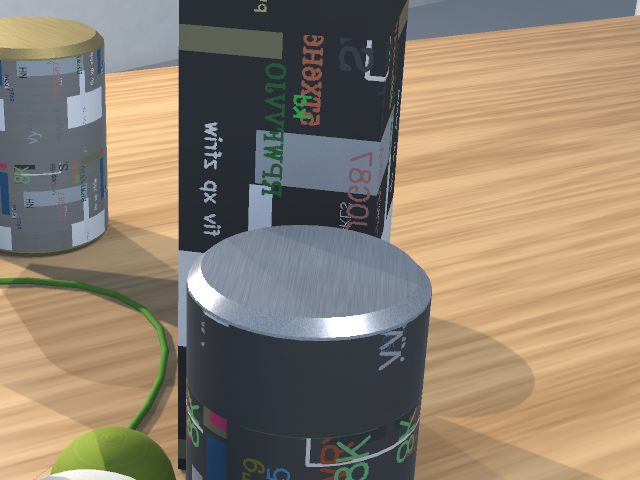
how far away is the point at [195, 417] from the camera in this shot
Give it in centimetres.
36.0
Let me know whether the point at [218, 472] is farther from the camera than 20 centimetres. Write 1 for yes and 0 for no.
1
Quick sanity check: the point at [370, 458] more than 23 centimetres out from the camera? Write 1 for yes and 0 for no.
1
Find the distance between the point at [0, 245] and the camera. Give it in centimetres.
61.1
